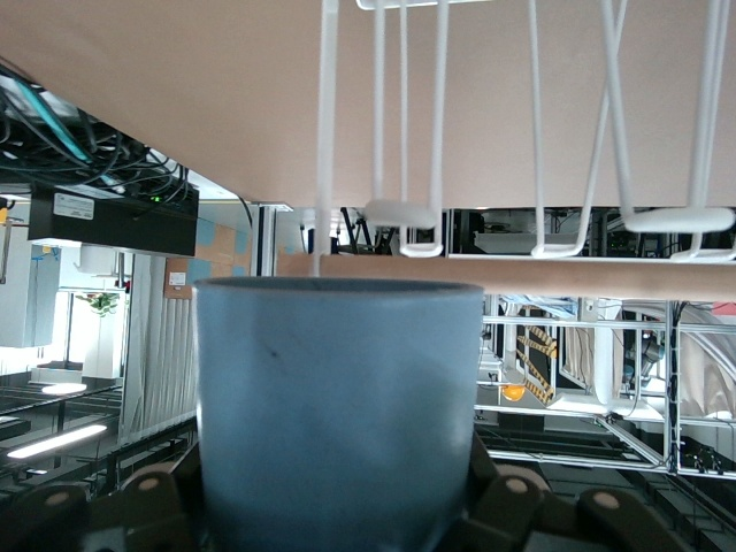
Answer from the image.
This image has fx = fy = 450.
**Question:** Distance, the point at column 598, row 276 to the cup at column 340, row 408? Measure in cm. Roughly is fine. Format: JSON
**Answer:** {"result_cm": 11}

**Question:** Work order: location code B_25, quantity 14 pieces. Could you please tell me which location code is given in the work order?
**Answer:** Location code B_25.

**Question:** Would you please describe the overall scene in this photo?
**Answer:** The view appears upside down and shows a cluttered indoor workspace, perhaps a lab or workshop, with a light brown surface across the top. A blue-grey cup sits between dark gripper fingers in the foreground, close to a white wire rack. Behind it are metal frames, tangled cables, a dark box and bright ceiling lights that appear near the bottom left.

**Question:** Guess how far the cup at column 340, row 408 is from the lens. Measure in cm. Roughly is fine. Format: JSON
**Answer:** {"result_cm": 9}

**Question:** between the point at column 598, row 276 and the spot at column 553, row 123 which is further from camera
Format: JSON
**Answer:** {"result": "spot at column 553, row 123"}

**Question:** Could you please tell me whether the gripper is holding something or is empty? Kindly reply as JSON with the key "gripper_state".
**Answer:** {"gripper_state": "holding something"}

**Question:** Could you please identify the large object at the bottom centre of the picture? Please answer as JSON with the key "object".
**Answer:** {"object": "blue-grey cup"}

